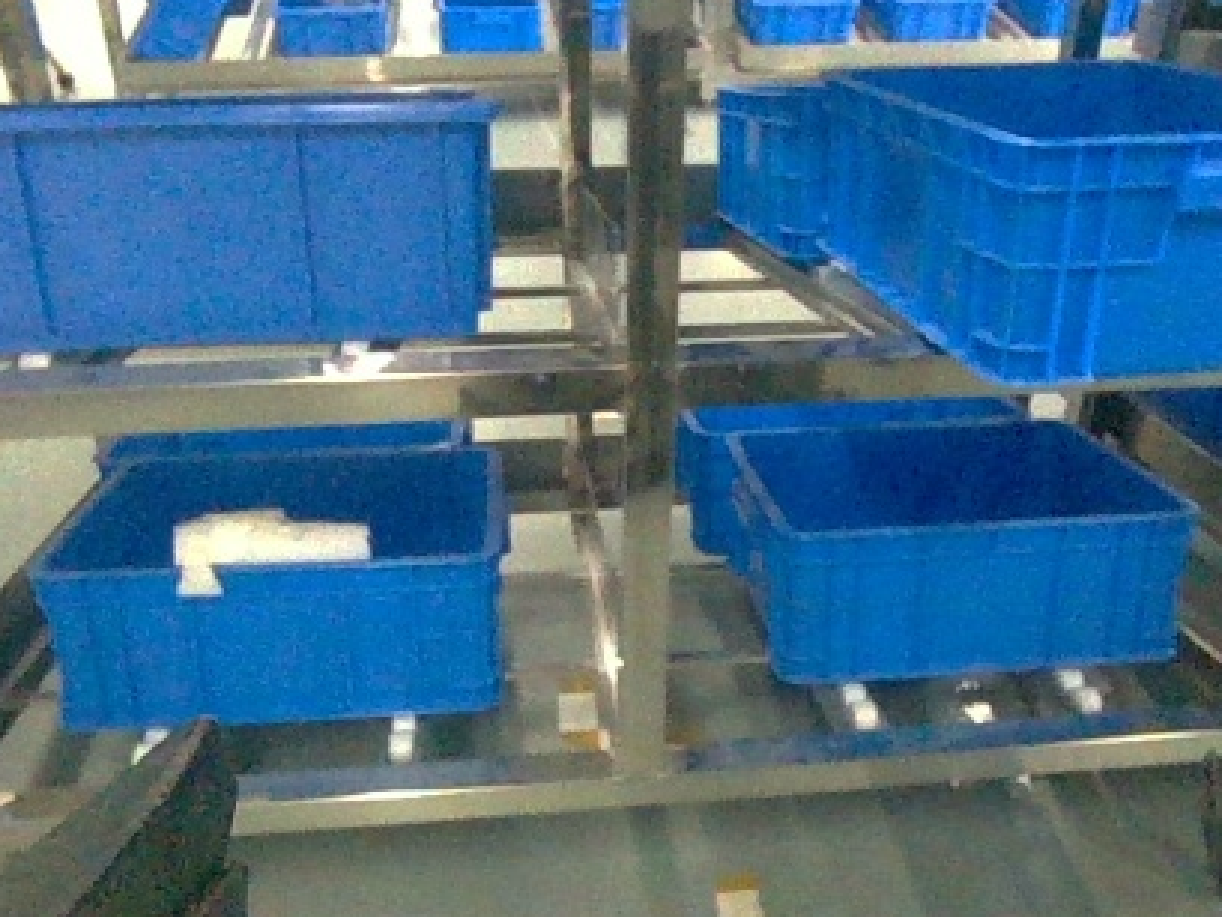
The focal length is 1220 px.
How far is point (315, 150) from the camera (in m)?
0.86
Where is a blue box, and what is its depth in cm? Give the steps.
Position in the image: (386, 634)
Edges: (41, 600), (498, 578)
Span in pixels = √((498 - 41)² + (600 - 578)²) = 458 px
True span ≈ 40.8 cm
Depth = focal length · true span / span in pixels = 1220 · 40.8 / 458 = 108.7 cm
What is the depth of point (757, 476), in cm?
131.5
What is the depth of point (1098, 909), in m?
1.31
